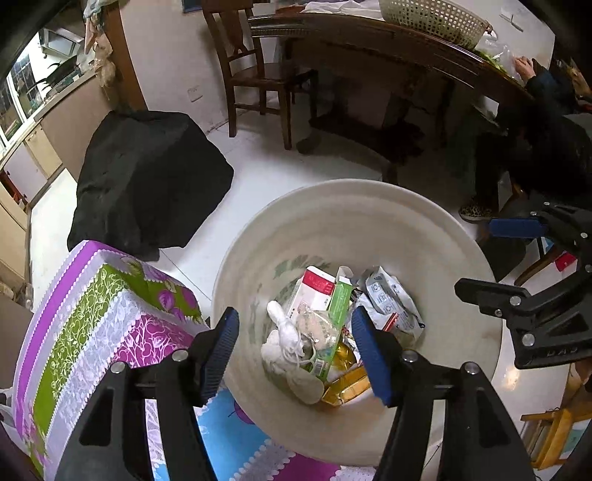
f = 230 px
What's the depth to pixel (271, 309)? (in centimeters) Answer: It's roughly 28.4 cm from the lens.
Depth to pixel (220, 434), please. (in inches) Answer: 5.8 in from the camera.
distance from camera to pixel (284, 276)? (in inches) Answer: The camera is 11.6 in from pixel (284, 276).
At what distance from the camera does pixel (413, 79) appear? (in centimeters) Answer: About 41.9 cm.
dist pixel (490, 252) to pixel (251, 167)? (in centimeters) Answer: Just about 110.7 cm.
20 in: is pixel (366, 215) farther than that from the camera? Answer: no
